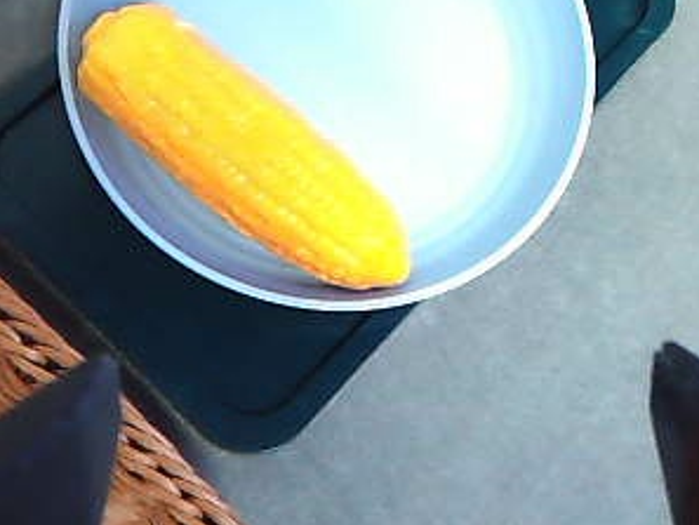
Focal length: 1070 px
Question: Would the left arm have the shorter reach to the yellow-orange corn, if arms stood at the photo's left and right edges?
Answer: Yes

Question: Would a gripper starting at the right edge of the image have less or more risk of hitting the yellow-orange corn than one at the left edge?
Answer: Less

